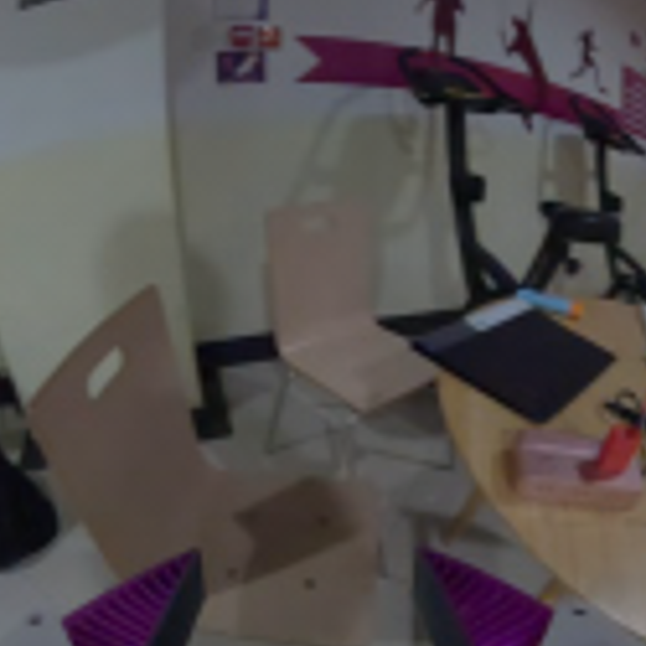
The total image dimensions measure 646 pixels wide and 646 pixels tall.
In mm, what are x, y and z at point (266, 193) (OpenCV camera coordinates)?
(-240, -566, 1899)

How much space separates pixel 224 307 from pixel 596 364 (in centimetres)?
166.9

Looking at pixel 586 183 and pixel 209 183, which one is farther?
pixel 586 183

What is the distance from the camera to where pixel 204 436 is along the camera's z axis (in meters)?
1.631

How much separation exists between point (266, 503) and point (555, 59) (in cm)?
266.0

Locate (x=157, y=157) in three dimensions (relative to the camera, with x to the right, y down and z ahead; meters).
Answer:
(-0.486, -0.512, 1.236)

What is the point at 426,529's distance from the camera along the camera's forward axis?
1.271 metres

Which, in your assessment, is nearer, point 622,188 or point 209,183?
point 209,183

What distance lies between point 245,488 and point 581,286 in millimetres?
2735

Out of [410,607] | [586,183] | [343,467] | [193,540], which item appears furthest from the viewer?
[586,183]

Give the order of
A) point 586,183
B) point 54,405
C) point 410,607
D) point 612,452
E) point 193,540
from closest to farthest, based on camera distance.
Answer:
point 612,452
point 54,405
point 193,540
point 410,607
point 586,183

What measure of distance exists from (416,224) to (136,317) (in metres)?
1.748

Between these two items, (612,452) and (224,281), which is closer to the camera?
(612,452)

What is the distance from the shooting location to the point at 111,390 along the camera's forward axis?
24.19 inches

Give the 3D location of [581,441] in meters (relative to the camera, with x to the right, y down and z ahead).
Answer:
(0.300, 0.127, 0.448)

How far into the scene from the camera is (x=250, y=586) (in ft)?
2.247

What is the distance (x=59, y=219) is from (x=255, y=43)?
1054mm

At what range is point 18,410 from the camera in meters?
1.743

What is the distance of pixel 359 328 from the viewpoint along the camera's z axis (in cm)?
157.2

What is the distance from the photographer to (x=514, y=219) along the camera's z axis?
2368 millimetres

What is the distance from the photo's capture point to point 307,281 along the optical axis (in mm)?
1401

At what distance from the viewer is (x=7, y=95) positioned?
3.158 ft

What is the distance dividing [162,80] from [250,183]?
751 millimetres
